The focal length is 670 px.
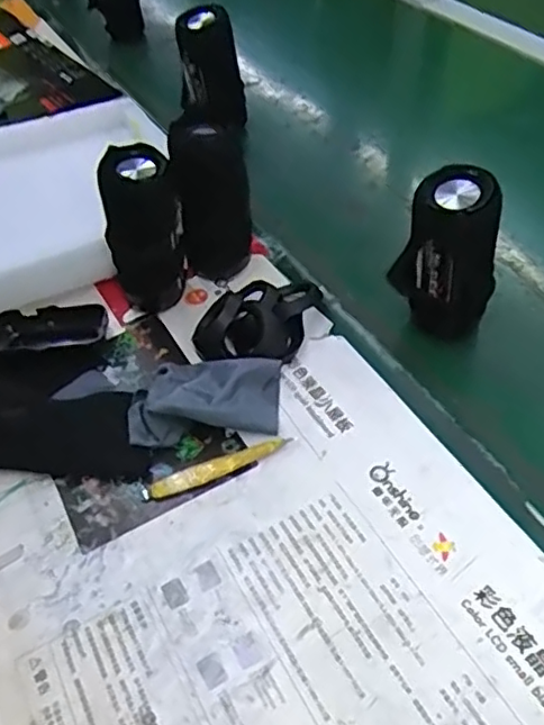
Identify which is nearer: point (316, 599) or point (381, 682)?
point (381, 682)

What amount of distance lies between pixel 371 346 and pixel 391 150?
0.894 m

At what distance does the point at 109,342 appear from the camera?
629mm

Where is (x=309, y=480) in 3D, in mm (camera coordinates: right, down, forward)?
(28, 89, 506)

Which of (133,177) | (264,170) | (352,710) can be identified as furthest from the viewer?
(264,170)

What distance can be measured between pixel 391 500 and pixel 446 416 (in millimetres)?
88

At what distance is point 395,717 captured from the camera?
391mm

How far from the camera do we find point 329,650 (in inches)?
16.63

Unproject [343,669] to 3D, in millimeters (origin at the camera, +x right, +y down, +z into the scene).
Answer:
(44, 191, 413)

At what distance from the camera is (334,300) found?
62.2 centimetres

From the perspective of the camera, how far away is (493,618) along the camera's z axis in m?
0.426

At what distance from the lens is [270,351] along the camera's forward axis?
0.584 m

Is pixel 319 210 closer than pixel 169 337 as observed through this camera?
No

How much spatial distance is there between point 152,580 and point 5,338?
0.289 metres

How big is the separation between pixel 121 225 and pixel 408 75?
0.918m

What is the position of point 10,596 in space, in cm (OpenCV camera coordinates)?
(-18.4, 16.5, 46.7)

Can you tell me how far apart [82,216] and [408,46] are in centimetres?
70.8

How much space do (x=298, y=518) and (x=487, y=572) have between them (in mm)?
133

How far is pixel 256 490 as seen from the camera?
1.661 ft

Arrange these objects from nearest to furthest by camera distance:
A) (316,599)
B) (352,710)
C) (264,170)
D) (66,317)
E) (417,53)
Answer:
(352,710), (316,599), (66,317), (264,170), (417,53)

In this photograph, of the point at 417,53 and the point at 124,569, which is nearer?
the point at 124,569

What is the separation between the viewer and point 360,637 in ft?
1.395

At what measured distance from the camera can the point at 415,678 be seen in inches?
15.92
